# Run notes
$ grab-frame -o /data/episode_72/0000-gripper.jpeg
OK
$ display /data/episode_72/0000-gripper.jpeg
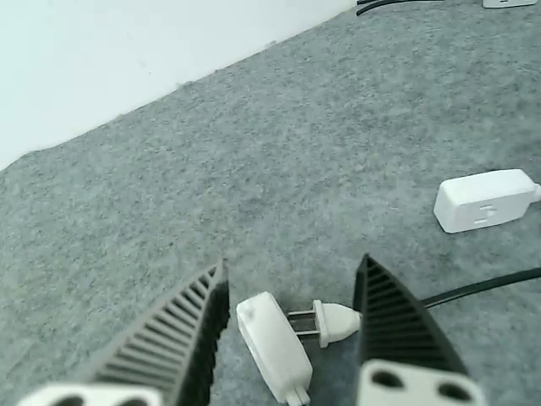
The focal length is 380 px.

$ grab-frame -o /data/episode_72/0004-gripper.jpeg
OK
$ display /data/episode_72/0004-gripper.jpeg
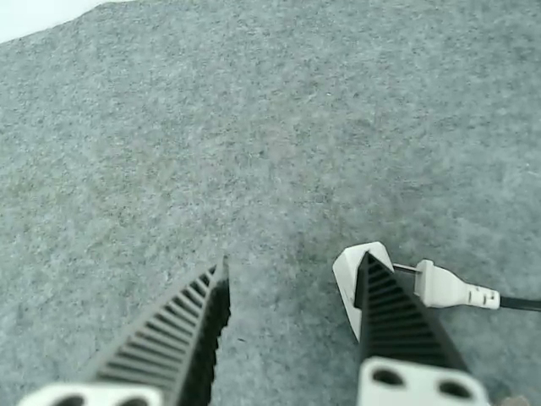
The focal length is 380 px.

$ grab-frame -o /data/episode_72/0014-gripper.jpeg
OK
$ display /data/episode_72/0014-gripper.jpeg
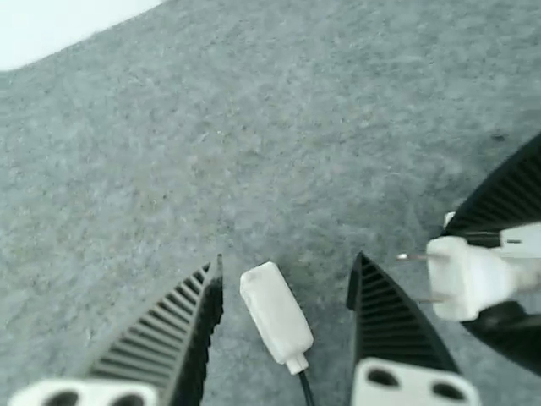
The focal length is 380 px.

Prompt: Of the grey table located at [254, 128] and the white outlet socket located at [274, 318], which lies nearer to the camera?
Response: white outlet socket

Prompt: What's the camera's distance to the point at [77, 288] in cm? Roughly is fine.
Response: 26

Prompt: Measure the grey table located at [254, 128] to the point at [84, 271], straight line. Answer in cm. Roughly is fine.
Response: 16

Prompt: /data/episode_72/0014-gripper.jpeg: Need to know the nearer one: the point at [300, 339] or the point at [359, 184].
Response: point at [300, 339]

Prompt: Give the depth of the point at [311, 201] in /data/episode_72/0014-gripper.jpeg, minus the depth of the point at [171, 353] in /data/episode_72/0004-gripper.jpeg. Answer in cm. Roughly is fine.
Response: 16

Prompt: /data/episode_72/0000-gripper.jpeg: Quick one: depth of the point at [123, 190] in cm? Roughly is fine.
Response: 34

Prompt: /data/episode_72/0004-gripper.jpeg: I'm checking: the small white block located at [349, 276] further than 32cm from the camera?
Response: no

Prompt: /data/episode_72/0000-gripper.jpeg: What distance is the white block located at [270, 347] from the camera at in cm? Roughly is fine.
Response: 19

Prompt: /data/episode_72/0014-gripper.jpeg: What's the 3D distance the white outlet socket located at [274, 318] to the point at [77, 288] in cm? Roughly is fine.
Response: 15

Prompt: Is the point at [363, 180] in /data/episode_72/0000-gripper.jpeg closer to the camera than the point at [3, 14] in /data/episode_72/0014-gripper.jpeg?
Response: yes

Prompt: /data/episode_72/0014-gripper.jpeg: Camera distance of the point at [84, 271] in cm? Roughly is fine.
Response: 27

